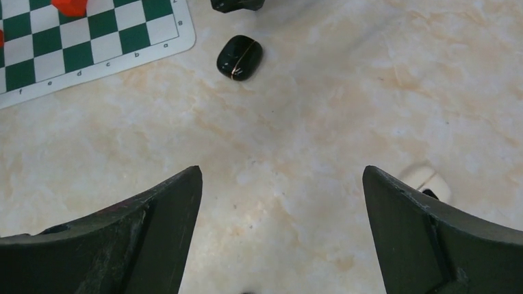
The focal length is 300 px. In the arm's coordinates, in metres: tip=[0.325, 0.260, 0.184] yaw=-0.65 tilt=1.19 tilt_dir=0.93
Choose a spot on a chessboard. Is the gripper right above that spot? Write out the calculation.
Chessboard: pixel (96, 33)
Going straight down, the gripper lands at: (290, 202)
Error right in the picture: about -0.251 m
Error up in the picture: about 0.213 m
Picture right, in the arm's axes = (cos(yaw), sin(yaw)) = (cos(-0.65), sin(-0.65)) = (0.796, -0.605)
Picture up, in the arm's axes = (-sin(yaw), cos(yaw)) = (0.605, 0.796)
Move = error right * picture right + error up * picture up = -0.251 * (0.796, -0.605) + 0.213 * (0.605, 0.796) = (-0.071, 0.321) m
Target = tip + move = (0.325, 0.260) + (-0.071, 0.321) = (0.254, 0.581) m
Distance to move = sqrt((-0.071)^2 + 0.321^2) = 0.329 m
Lined up (within 0.02 m)? 0.329 >= 0.02, so no
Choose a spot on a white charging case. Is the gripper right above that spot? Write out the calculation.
White charging case: pixel (426, 179)
Going straight down, the gripper lands at: (290, 202)
Error right in the picture: about 0.132 m
Error up in the picture: about 0.019 m
Picture right, in the arm's axes = (cos(yaw), sin(yaw)) = (cos(-0.65), sin(-0.65)) = (0.796, -0.605)
Picture up, in the arm's axes = (-sin(yaw), cos(yaw)) = (0.605, 0.796)
Move = error right * picture right + error up * picture up = 0.132 * (0.796, -0.605) + 0.019 * (0.605, 0.796) = (0.117, -0.065) m
Target = tip + move = (0.325, 0.260) + (0.117, -0.065) = (0.442, 0.195) m
Distance to move = sqrt(0.117^2 + (-0.065)^2) = 0.134 m
Lined up (within 0.02 m)? 0.134 >= 0.02, so no
